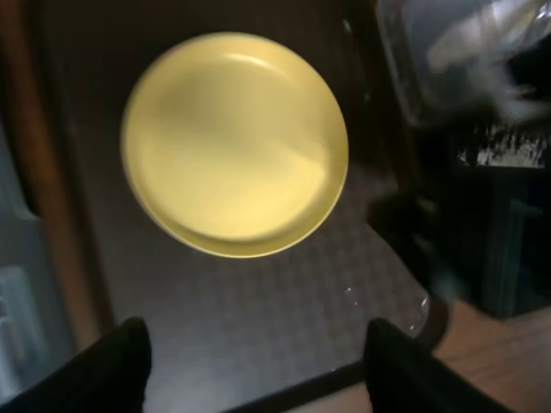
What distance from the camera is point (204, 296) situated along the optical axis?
0.990 feet

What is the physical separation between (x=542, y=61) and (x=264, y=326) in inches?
9.94

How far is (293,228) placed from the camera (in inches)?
12.86

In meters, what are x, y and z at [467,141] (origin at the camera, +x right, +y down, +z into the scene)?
(0.192, -0.065, 0.384)

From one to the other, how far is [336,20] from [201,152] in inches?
7.29

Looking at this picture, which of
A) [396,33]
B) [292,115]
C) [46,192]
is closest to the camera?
[46,192]

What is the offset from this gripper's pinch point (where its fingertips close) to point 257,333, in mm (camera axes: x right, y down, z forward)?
(-8, 72, 216)

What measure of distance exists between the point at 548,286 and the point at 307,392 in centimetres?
21.3

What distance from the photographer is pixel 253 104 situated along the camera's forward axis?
32.5cm

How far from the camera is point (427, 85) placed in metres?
0.368

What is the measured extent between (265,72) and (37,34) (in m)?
0.188

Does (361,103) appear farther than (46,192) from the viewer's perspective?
Yes

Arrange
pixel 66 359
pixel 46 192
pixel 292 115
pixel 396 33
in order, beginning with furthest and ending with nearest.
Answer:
pixel 396 33, pixel 292 115, pixel 46 192, pixel 66 359

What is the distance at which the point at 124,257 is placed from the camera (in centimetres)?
28.7

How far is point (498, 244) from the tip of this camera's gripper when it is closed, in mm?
125

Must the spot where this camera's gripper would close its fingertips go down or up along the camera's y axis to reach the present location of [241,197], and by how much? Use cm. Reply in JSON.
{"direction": "up", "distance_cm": 4.1}

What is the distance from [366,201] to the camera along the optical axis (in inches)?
13.78

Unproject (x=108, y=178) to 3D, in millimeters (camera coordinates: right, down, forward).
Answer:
(-133, -22, 289)

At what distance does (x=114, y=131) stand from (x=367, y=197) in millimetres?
229

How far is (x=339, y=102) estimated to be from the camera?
351mm

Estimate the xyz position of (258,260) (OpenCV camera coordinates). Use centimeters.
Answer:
(-1.5, 4.6, 31.7)

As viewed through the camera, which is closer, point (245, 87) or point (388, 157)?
point (245, 87)

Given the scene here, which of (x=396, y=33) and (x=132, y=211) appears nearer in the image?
(x=132, y=211)

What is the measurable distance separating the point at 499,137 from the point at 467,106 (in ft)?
0.187

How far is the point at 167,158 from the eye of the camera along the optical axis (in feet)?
0.991

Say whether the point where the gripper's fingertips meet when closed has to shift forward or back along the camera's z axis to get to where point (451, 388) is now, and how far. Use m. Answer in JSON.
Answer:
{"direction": "back", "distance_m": 0.033}

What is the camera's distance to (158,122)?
0.302 metres
